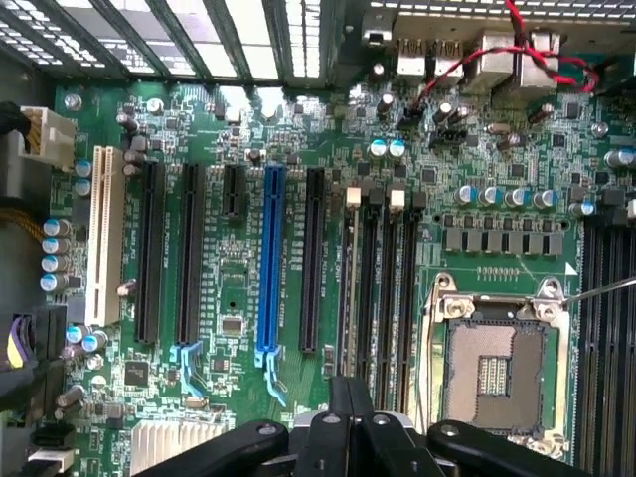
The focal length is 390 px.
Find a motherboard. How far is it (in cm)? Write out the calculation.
Location: (265, 242)
Edges: (43, 280), (579, 277)
Size in pixels = sqrt((579 - 43)^2 + (280 - 277)^2) = 536 px
Physical size: about 27.1 cm
Depth = focal length * physical size / size in pixels = 390 * 27.1 / 536 = 19.7 cm
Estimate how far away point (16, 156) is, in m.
0.180
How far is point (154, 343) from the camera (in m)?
0.200
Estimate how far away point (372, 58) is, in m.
0.199
